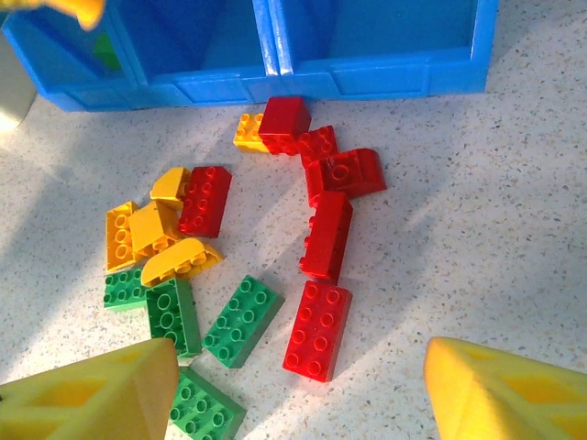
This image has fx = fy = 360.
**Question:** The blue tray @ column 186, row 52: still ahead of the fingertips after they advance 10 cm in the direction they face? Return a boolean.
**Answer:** True

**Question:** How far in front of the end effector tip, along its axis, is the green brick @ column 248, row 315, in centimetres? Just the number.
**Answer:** 13.9

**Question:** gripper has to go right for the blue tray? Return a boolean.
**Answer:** False

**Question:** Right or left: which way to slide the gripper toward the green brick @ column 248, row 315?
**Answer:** left

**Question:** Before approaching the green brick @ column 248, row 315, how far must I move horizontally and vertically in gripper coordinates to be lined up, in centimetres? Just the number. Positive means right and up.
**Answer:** [-3.7, -10.6]

